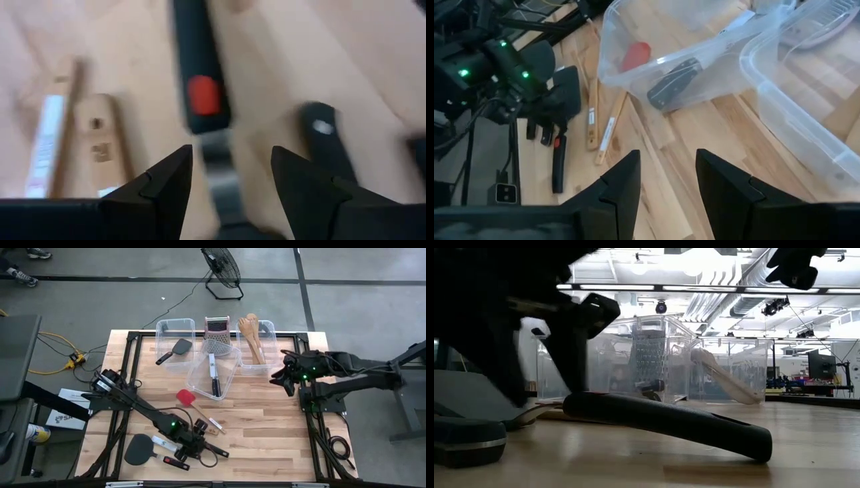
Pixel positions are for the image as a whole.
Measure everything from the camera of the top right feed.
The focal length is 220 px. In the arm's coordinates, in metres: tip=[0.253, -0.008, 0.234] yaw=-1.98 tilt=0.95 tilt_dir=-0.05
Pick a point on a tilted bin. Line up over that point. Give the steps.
Tilted bin: pixel (687, 60)
Going straight down, the gripper lands at: (733, 209)
Error right in the image: about -0.009 m
Error up in the image: about 0.159 m
Image right, in the arm's axes = (cos(yaw), sin(yaw)) = (cos(-1.98), sin(-1.98)) = (-0.398, -0.917)
Image up, in the arm's axes = (-sin(yaw), cos(yaw)) = (0.917, -0.398)
Move = error right * image right + error up * image up = -0.009 * (-0.398, -0.917) + 0.159 * (0.917, -0.398) = (0.149, -0.055) m
New position = tip + move = (0.253, -0.008) + (0.149, -0.055) = (0.402, -0.063) m
Distance to move = sqrt(0.149^2 + (-0.055)^2) = 0.159 m
Already lined up (within 0.02 m)? 0.159 >= 0.02, so no
